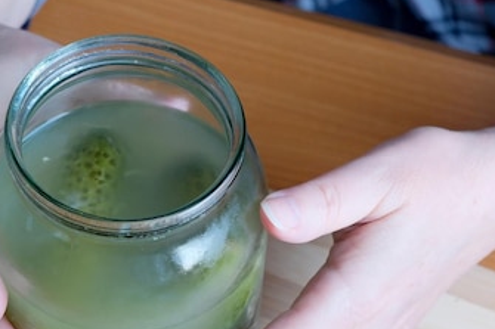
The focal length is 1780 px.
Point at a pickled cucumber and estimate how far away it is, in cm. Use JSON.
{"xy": [93, 174], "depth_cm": 68.3}
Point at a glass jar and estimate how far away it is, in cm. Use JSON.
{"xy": [123, 227], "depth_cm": 63.9}
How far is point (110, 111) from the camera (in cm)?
71.4
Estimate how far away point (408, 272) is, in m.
0.750
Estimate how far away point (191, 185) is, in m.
0.683
